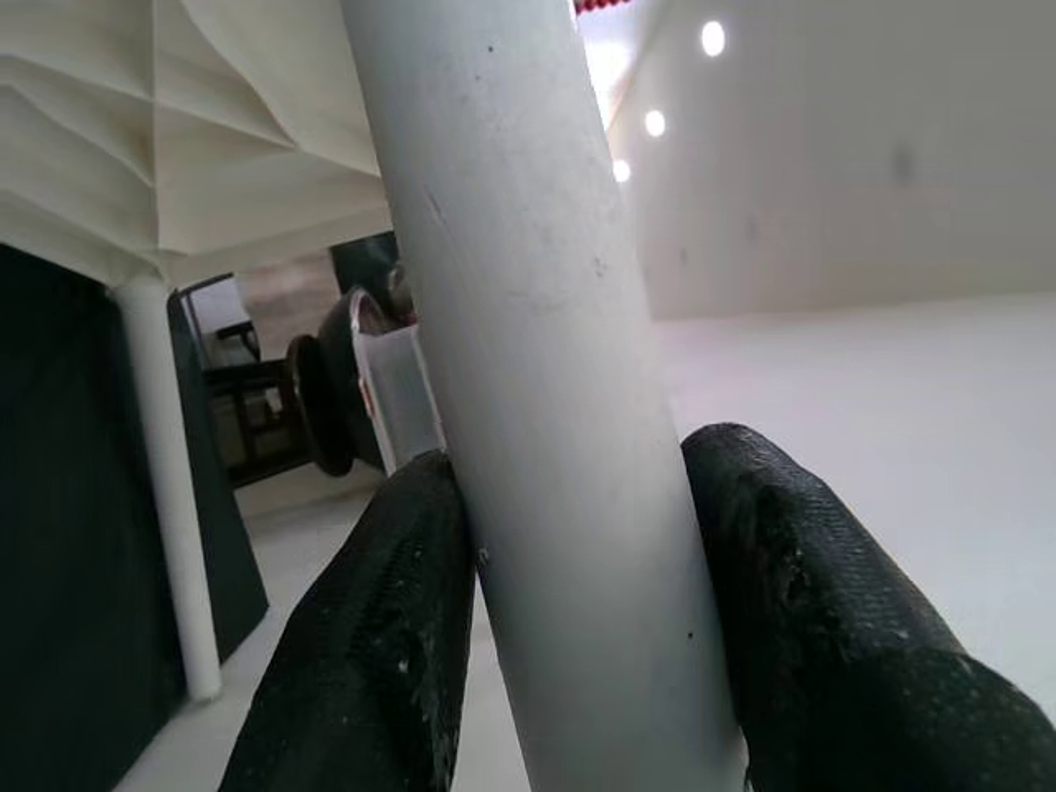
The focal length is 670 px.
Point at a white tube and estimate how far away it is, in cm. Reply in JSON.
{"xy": [489, 139], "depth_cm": 7.3}
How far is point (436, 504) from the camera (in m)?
0.08
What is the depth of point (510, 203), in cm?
7.3
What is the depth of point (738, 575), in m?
0.07
